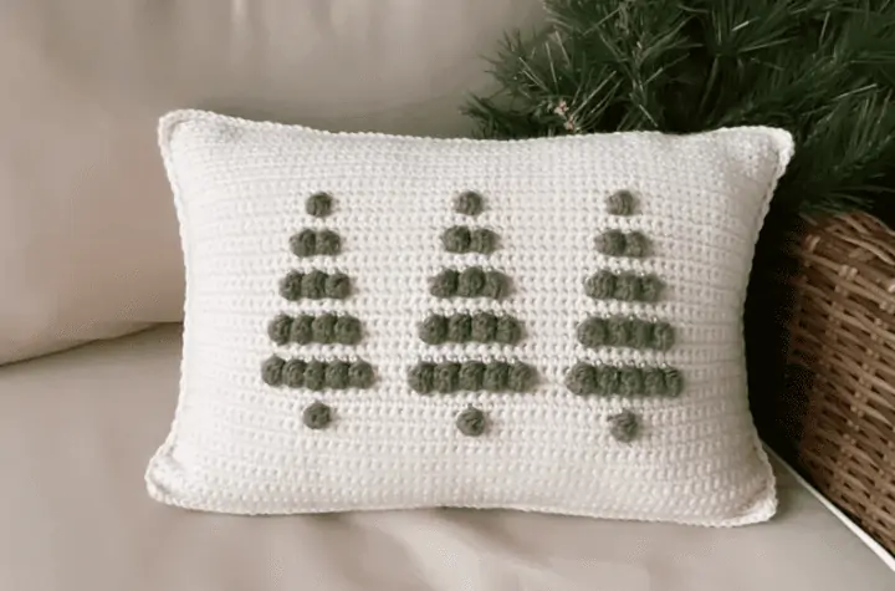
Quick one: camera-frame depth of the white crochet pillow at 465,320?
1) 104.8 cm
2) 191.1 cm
1
